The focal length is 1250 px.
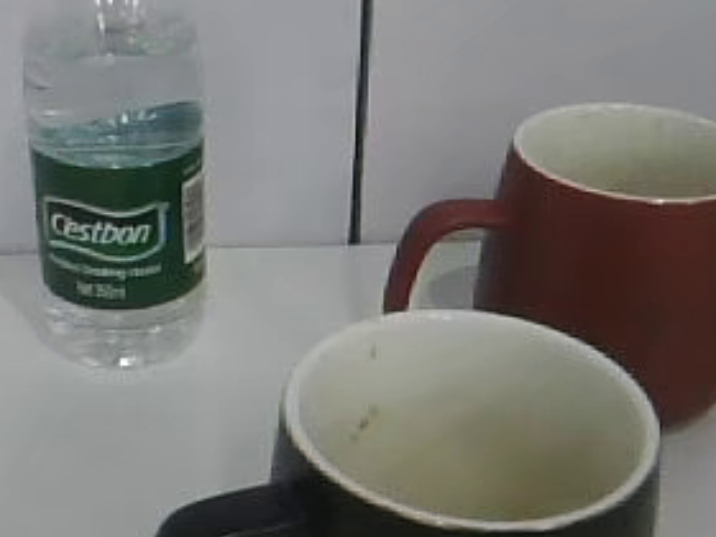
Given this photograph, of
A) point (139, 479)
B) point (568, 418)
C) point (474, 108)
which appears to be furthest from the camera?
point (474, 108)

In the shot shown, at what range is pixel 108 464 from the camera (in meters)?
0.39

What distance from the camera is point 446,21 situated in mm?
491

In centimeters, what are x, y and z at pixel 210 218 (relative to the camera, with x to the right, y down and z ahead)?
(-6.0, -2.1, 51.2)

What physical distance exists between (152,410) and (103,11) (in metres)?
0.13

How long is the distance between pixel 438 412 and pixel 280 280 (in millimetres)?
188

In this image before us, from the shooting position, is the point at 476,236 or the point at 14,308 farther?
the point at 476,236

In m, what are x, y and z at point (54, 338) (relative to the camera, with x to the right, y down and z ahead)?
(-0.108, 0.025, 0.439)

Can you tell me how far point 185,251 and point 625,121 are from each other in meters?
0.16

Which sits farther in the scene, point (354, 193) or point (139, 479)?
point (354, 193)

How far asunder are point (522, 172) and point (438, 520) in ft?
0.58

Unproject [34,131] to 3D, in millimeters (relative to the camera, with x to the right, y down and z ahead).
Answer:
(-105, -45, 404)

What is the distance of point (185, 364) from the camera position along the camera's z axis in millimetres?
440

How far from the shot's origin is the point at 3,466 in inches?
15.09

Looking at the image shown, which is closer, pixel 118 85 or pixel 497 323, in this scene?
pixel 497 323

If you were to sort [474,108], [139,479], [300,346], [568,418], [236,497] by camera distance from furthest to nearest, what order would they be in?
[474,108], [300,346], [139,479], [568,418], [236,497]

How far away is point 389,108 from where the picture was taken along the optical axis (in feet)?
1.65

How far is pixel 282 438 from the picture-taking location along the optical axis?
0.887ft

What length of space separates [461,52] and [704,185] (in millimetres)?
115

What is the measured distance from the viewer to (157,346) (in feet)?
1.42

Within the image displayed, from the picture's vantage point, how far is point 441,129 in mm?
512

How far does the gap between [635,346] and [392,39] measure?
0.539 feet

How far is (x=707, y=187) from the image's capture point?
428 mm
